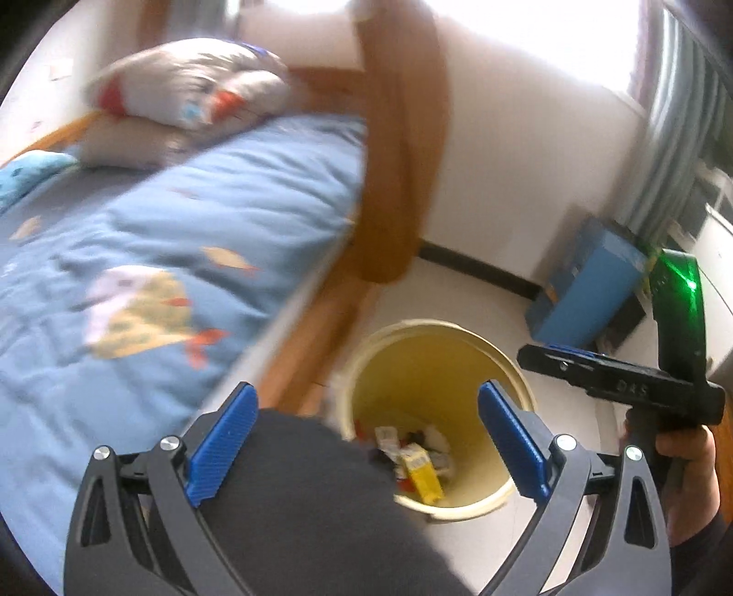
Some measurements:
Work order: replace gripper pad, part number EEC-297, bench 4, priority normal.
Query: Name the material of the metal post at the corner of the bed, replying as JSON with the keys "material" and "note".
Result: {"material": "wood", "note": "The post at the corner of the bed is wooden, not metal."}
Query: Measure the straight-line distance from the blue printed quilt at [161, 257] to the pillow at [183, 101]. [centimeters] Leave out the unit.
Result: 39.4
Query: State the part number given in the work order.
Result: EEC-297
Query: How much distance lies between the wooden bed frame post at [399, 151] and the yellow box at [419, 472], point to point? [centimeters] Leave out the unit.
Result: 50.2
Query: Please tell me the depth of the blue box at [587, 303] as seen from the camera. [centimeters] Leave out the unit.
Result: 71.6
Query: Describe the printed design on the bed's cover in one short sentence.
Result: It has fish-like shapes in yellow, white and orange on a blue background.
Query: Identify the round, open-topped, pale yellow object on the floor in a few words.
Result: A trash bin
